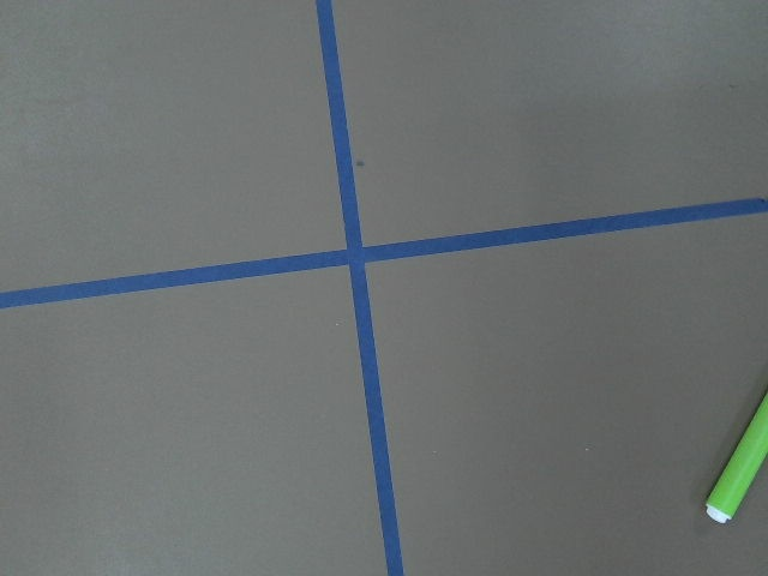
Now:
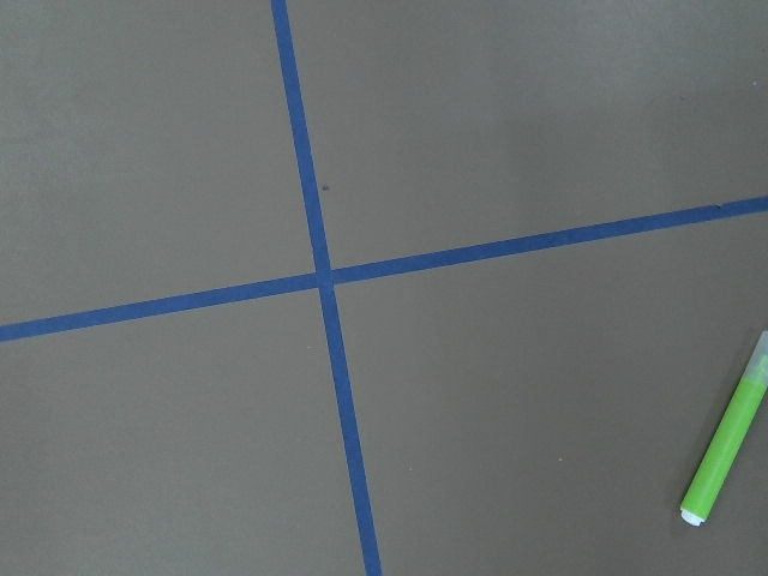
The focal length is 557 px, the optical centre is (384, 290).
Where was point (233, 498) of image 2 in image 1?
[255, 472]
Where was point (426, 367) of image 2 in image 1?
[455, 350]
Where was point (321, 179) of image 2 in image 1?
[356, 154]
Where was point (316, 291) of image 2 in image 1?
[346, 267]
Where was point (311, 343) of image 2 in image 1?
[339, 321]
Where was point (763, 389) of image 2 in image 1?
out of view
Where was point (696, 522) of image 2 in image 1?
[722, 519]
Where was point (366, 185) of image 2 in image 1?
[402, 162]
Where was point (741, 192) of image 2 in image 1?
out of view
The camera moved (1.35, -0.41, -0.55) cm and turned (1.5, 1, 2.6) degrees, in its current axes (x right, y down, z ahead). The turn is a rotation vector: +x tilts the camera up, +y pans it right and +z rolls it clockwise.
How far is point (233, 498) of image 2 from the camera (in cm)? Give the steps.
In image 1: (255, 472)
Lens distortion: small
Without the rotation = (255, 472) rotated by (-1.5, -1, -2.6) degrees = (252, 495)
Parallax in x = 252 - 233 = 19 px
Pixels from centre = 252 - 384 = -132 px
Depth = (focal length · move right - pixels from centre · move ahead) / parallax = (557 · 1.35 - (-132) · (-0.55)) / 19 = (751.95 - 72.6) / 19 = 679.35 / 19 = 35.8 cm
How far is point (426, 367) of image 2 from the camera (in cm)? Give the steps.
In image 1: (455, 350)
Lens distortion: small
Without the rotation = (455, 350) rotated by (-1.5, -1, -2.6) degrees = (448, 362)
Parallax in x = 448 - 426 = 22 px
Pixels from centre = 448 - 384 = 64 px
Depth = (focal length · move right - pixels from centre · move ahead) / parallax = (557 · 1.35 - 64 · (-0.55)) / 22 = (751.95 - (-35.2)) / 22 = 787.15 / 22 = 35.8 cm
